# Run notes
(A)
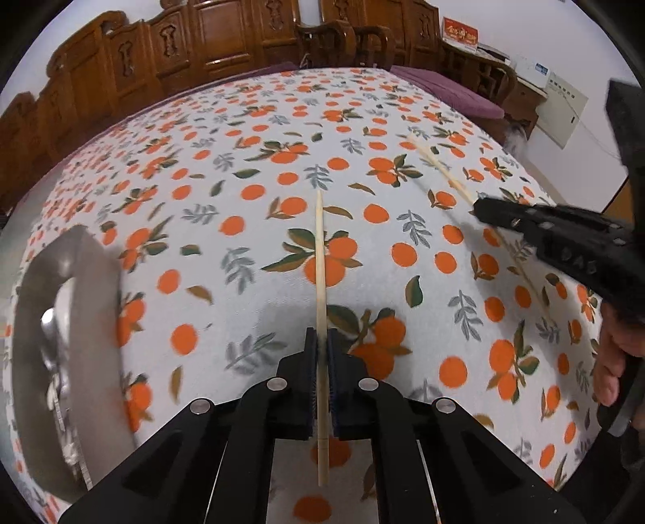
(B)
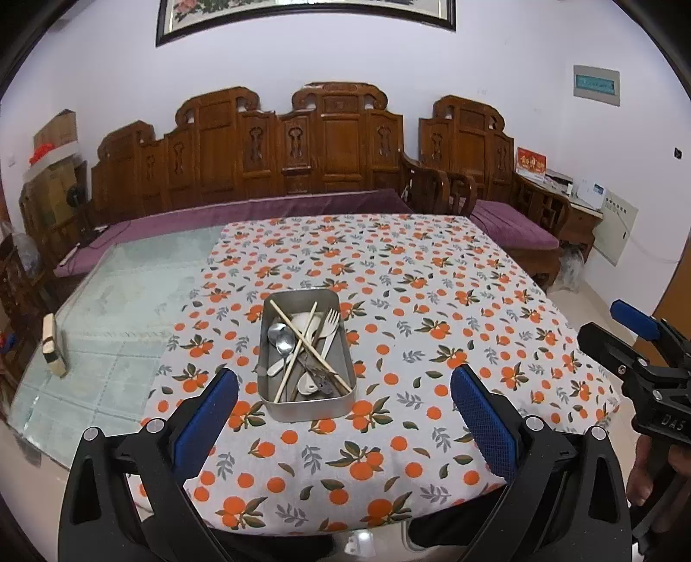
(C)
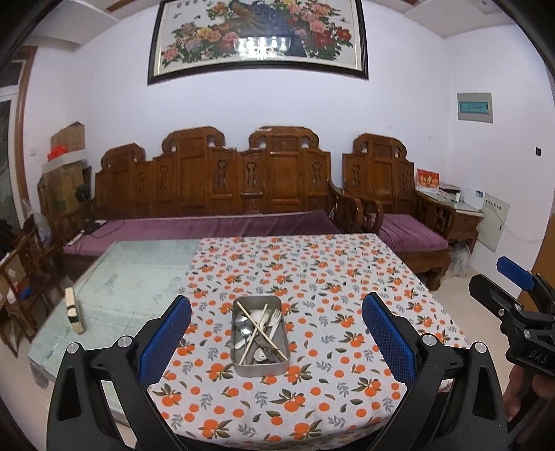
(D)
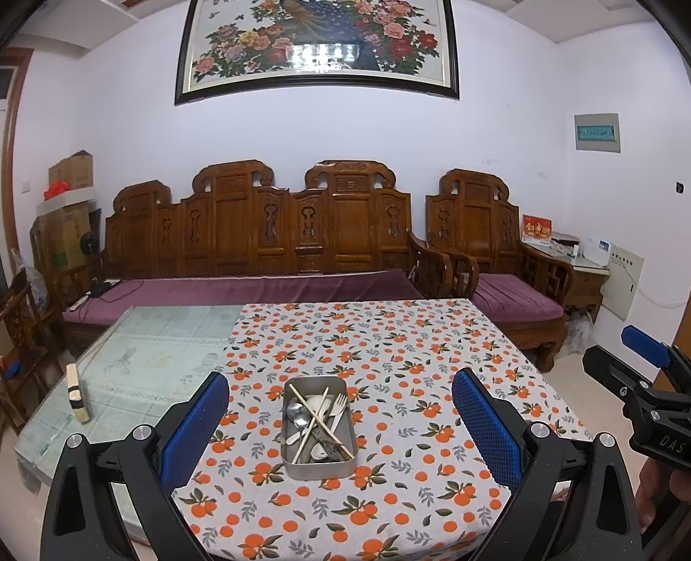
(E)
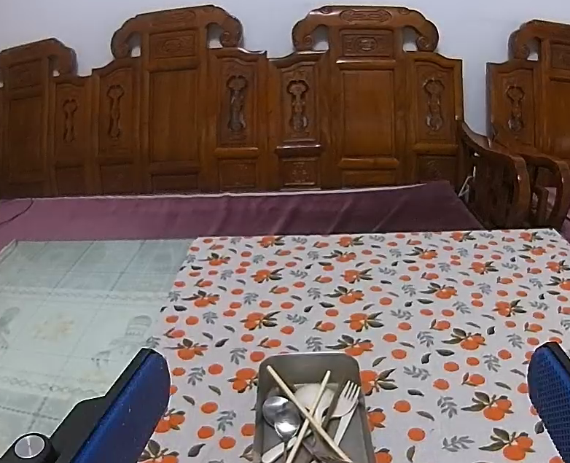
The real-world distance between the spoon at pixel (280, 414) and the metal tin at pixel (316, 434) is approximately 5.2 centimetres.
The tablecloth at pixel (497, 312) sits 67.5 centimetres from the camera.
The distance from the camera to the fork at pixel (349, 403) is 51.1 centimetres.
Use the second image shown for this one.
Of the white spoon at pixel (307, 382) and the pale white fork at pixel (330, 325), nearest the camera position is the white spoon.
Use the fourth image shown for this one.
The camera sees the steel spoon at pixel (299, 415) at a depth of 47.4 centimetres.
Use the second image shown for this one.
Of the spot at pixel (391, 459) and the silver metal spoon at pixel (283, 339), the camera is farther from the silver metal spoon at pixel (283, 339).
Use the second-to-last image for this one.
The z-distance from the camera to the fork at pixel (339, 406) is 50.6 centimetres.
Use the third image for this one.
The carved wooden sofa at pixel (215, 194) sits 153.0 centimetres from the camera.
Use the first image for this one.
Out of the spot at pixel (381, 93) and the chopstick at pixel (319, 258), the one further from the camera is the spot at pixel (381, 93).
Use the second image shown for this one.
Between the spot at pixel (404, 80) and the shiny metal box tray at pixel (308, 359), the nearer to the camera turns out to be the shiny metal box tray at pixel (308, 359).
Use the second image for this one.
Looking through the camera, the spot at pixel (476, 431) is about 8.3 centimetres away.
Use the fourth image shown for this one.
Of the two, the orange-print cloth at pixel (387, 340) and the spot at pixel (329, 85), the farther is the spot at pixel (329, 85).
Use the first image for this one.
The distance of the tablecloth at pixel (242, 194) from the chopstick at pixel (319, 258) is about 9.9 centimetres.
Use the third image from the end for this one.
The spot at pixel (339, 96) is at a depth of 136.3 centimetres.
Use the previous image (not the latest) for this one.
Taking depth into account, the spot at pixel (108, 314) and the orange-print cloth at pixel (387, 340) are 133.5 centimetres apart.
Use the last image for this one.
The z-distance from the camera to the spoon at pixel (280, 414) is 50.0 centimetres.
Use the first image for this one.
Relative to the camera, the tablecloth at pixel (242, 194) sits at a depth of 20.6 centimetres.
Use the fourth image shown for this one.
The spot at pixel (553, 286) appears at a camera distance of 127.8 centimetres.
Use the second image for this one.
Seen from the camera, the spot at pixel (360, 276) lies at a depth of 57.1 centimetres.
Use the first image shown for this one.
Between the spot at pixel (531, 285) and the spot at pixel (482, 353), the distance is 9.3 centimetres.
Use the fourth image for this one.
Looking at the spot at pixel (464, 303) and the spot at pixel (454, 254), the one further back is the spot at pixel (454, 254).
